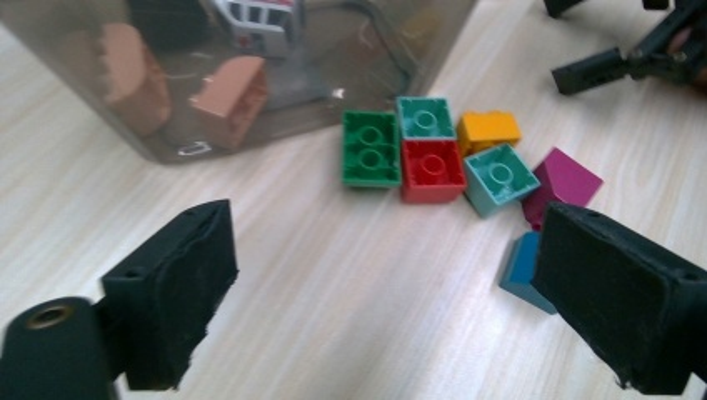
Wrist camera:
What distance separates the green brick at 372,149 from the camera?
20.9 centimetres
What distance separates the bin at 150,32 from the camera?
13.1 centimetres
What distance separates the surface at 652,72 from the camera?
22.4 centimetres
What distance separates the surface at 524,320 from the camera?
19.1 centimetres
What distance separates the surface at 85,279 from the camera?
18.4 centimetres
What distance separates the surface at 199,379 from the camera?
16.8 centimetres
